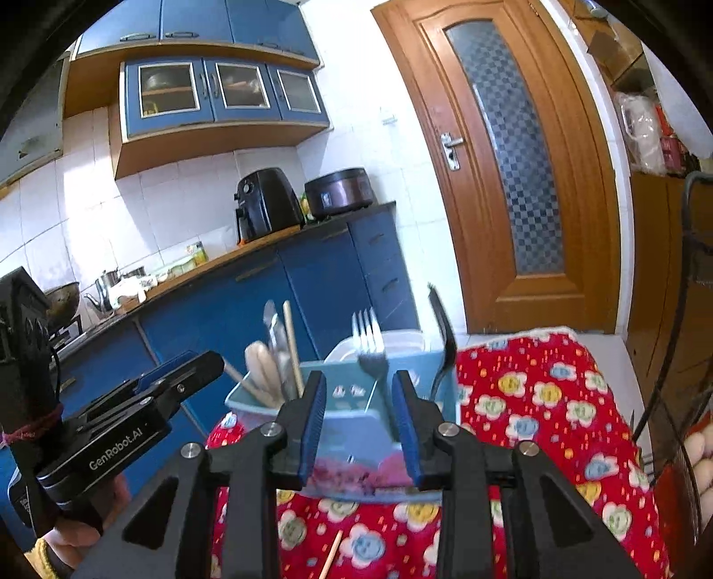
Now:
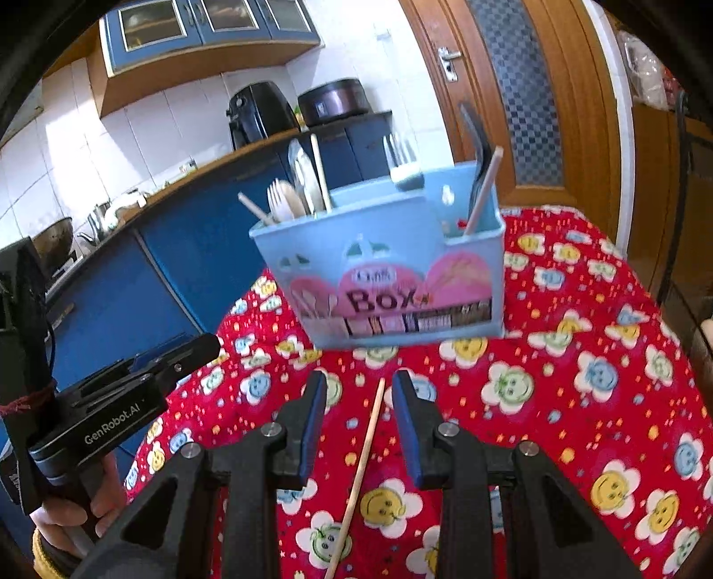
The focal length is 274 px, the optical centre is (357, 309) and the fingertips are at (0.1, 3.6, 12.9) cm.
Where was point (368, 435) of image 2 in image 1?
[322, 575]
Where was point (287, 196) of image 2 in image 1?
[261, 361]
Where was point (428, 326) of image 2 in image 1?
[385, 493]
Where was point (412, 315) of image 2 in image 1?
[369, 486]
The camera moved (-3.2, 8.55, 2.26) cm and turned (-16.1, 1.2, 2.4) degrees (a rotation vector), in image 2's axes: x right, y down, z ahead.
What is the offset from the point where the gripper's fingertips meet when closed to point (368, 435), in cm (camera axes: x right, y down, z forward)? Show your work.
Same point in image 1: (322, 575)
Lens distortion: too large to triangulate
Depth ~ 17.6 cm
Right of the camera ~ 0.8 cm
Down from the camera ~ 8.7 cm
From the fingertips = (right, down, depth) - fingertips = (0.8, 8.7, 17.6) - (0.1, 3.6, 12.9) = (0.7, 5.1, 4.7) cm
Between the fingers? no
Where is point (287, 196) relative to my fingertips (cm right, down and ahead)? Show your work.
Same point in image 1: (261, 361)
Lens distortion: too large to triangulate
Depth ~ 22.5 cm
Right of the camera ~ -6.3 cm
Down from the camera ~ -10.1 cm
From the fingertips = (right, down, depth) - fingertips = (-6.3, -10.1, 22.5) - (0.1, 3.6, 12.9) = (-6.4, -13.7, 9.6) cm
Between the fingers? no
